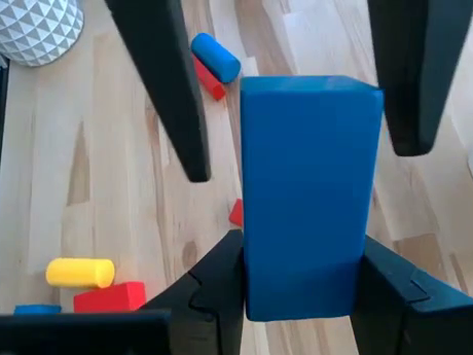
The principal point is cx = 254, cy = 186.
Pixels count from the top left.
**Where in 3D space is the red bar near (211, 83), relative to the camera? Use the camera axes x right, y down, z forward and give the answer in millimetres.**
-56, -119, 384

